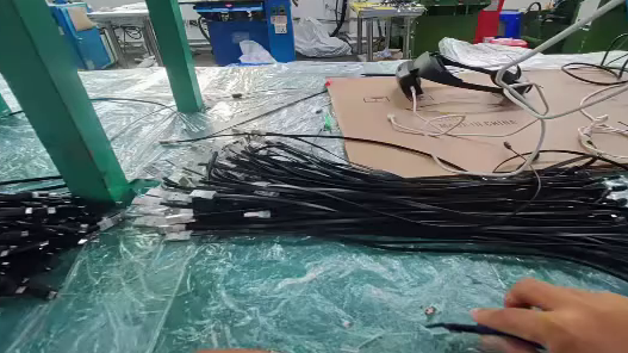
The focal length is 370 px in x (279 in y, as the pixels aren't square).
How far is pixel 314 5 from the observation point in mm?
4016

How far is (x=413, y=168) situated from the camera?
0.49 metres

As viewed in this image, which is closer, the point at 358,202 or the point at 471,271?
the point at 471,271

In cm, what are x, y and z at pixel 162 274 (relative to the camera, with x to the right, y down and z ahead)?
(-13.8, 11.6, 37.6)

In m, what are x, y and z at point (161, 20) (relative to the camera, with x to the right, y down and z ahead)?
(-0.252, -0.346, 0.587)

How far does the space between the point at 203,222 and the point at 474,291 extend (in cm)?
27.9

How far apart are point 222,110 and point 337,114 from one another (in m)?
0.23

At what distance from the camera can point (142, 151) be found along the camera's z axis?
1.971ft

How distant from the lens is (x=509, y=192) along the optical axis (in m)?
0.42

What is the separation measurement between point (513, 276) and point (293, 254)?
202 millimetres

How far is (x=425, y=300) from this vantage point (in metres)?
0.33

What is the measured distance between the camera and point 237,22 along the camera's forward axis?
10.863 feet

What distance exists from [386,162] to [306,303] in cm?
26.6

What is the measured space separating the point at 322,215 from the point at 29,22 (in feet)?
1.15

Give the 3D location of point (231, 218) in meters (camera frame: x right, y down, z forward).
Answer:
(-0.088, 0.058, 0.427)

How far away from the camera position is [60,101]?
0.35 m

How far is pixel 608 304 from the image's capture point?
0.19 meters

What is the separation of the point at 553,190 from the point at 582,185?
4.6 centimetres

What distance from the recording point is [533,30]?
13.923ft
